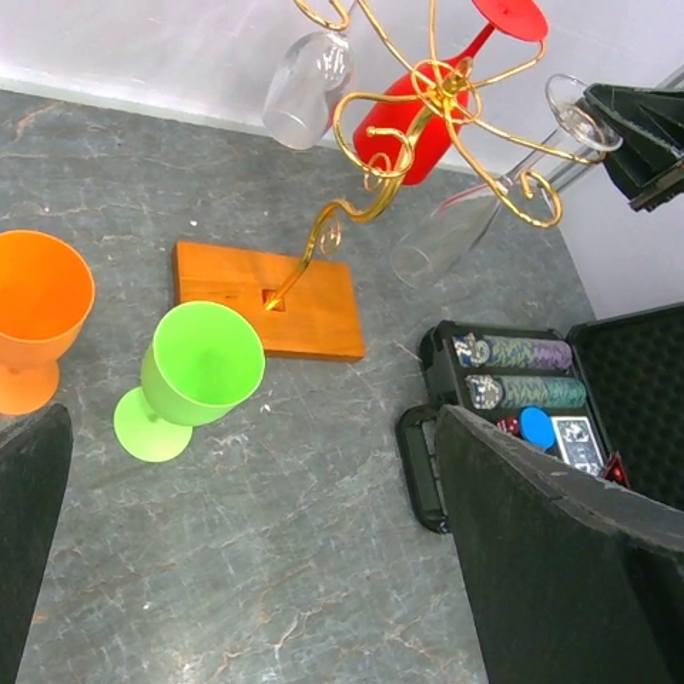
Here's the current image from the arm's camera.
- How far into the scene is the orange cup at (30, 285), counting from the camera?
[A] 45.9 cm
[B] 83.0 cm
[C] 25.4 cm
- A
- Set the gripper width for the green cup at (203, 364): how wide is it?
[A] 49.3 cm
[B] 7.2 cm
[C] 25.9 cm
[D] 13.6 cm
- B
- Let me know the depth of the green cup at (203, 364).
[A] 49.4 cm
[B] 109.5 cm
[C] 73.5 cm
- A
